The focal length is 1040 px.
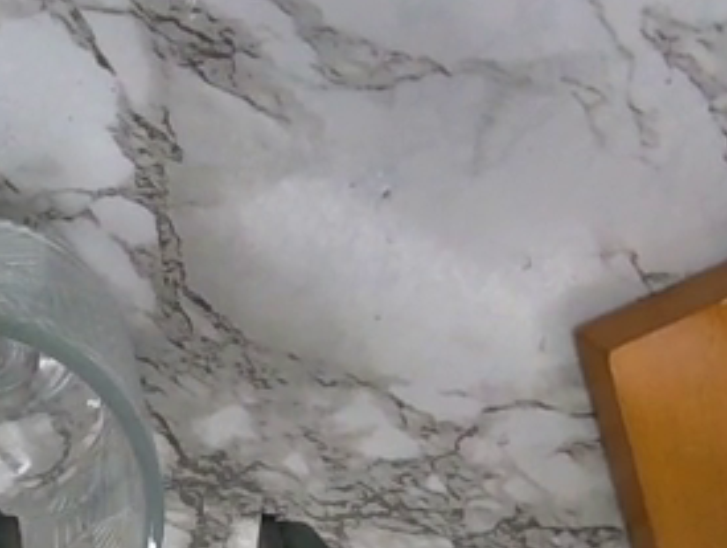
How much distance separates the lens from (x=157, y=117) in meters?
0.25

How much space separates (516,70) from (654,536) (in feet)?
0.43

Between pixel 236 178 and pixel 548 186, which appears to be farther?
pixel 548 186

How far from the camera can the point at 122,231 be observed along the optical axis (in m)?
0.26

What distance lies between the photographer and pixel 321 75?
0.857 ft

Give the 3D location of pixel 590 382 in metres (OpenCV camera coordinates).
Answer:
(0.062, 0.031, 0.298)

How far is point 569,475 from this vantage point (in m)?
0.31

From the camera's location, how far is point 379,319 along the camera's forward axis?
28.1 cm

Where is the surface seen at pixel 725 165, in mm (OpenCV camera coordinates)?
(94, -27, 299)

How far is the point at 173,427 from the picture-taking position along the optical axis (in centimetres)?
27.1

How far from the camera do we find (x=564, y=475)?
30.9 cm

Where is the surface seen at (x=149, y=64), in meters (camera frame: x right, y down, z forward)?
(-0.051, -0.049, 0.249)

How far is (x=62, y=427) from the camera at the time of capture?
0.26 meters

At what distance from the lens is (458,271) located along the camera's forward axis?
0.28 meters

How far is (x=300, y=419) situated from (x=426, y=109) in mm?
86

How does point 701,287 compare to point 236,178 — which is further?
point 701,287

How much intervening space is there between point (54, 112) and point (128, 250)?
38mm

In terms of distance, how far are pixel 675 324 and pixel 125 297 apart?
5.55 inches

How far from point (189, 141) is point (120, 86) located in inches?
0.83

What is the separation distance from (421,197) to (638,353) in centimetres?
6.9
